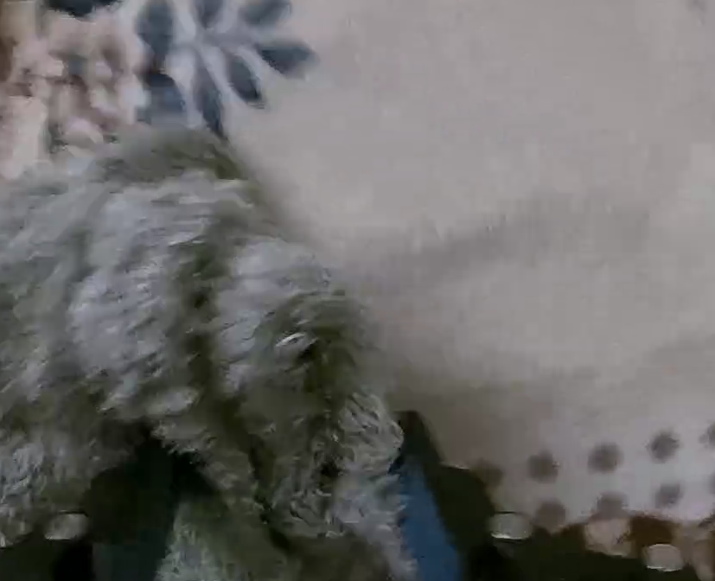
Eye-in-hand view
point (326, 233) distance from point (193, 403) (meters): 0.068
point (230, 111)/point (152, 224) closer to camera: point (152, 224)
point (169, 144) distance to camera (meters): 0.130
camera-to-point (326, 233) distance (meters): 0.145
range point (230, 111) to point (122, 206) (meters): 0.059
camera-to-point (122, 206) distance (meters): 0.100
